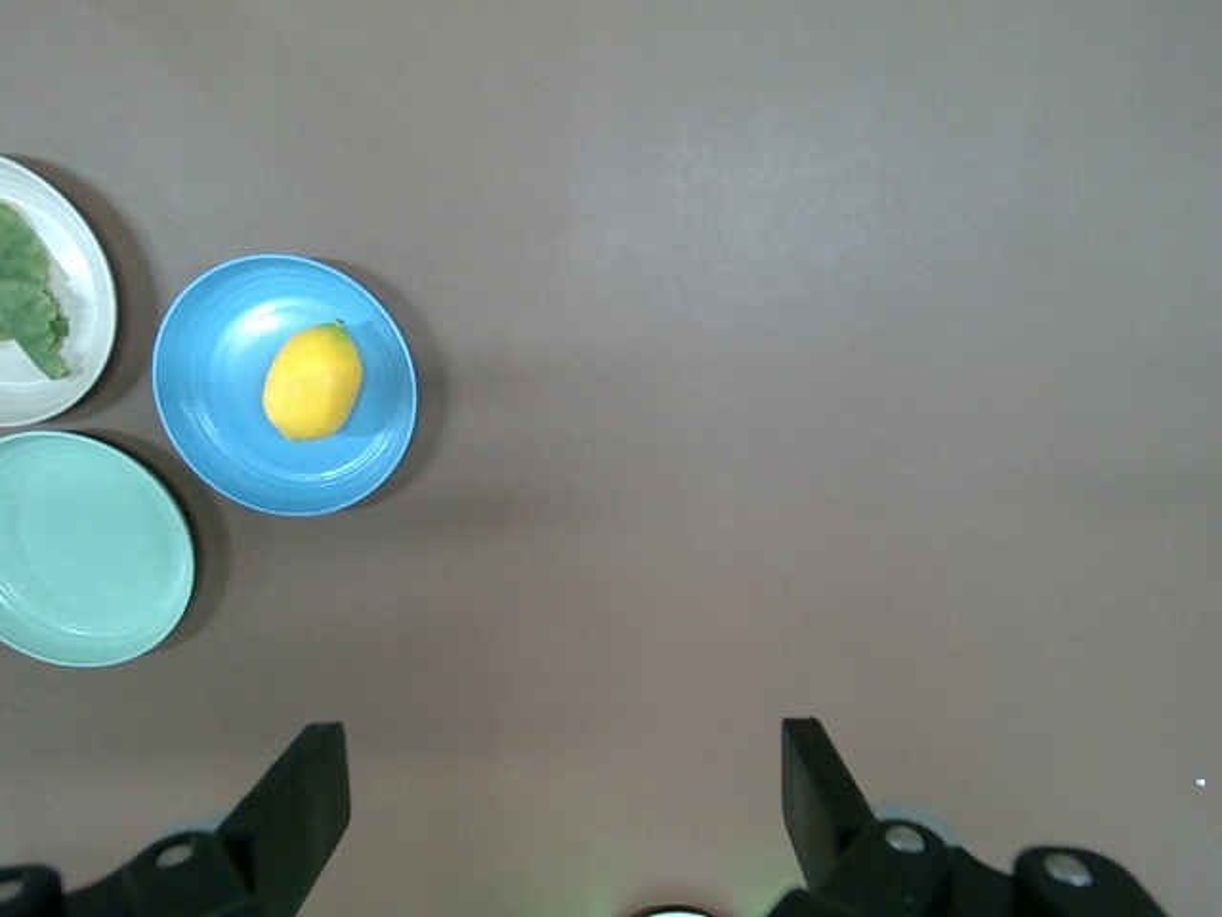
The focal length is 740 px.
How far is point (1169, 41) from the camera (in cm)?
51.9
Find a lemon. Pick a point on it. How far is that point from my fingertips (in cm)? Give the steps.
Where the fingertips would meet: at (567, 730), depth: about 16.4 cm
Lemon: at (316, 373), depth: about 51.3 cm
Ahead = object depth - fingertip depth = 51.3 - 16.4 = 34.9 cm
Right of the fingertips: about -19.8 cm
Down from the fingertips: about -12.1 cm
Straight-line distance = sqrt(ahead^2 + right^2 + down^2) = sqrt(34.9^2 + (-19.8)^2 + (-12.1)^2) = 41.9 cm
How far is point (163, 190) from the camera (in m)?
0.549
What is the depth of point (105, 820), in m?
0.681
